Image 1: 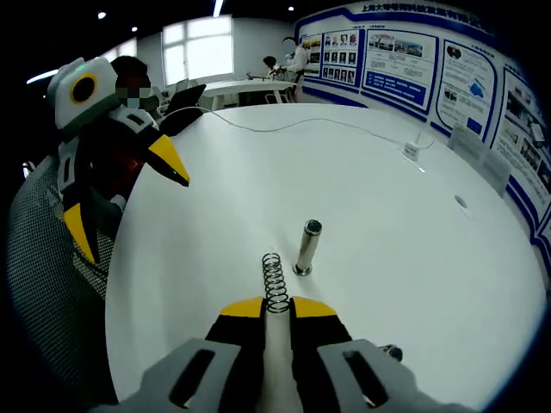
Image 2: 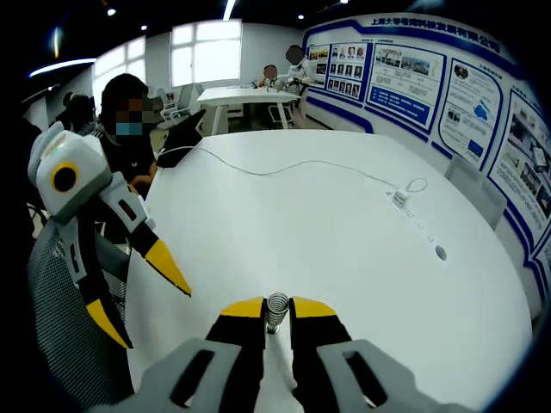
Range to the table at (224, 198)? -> 35.5 cm.
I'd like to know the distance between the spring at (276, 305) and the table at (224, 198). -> 28.1 cm.
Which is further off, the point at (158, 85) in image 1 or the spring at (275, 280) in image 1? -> The point at (158, 85) in image 1.
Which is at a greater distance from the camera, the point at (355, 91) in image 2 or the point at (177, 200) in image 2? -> The point at (355, 91) in image 2.
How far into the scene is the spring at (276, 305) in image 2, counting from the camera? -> 11.3 cm.
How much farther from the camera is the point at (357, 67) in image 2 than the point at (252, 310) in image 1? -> 192.8 cm.
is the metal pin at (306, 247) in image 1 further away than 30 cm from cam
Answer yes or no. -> No.
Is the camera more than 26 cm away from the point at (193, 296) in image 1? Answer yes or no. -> No.
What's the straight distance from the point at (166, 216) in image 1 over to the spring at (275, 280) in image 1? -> 15.4 cm.
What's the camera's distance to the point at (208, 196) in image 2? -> 35.5 cm.
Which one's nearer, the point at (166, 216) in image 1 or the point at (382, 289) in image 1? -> The point at (382, 289) in image 1.
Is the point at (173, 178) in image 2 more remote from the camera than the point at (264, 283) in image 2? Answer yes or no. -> Yes.
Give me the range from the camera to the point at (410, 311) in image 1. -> 11.9 cm.
